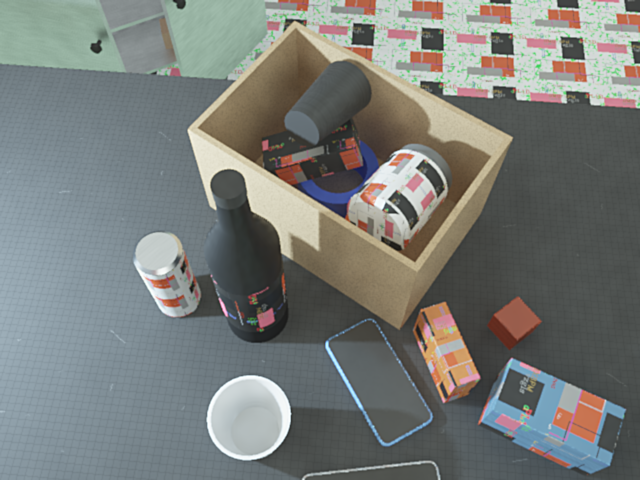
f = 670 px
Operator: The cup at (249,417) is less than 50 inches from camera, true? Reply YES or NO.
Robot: YES
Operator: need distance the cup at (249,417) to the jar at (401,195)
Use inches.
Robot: 12.0 inches
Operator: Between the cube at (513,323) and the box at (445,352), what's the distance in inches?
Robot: 4.1 inches
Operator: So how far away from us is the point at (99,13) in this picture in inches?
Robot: 58.0 inches
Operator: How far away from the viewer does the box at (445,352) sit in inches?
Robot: 28.8 inches
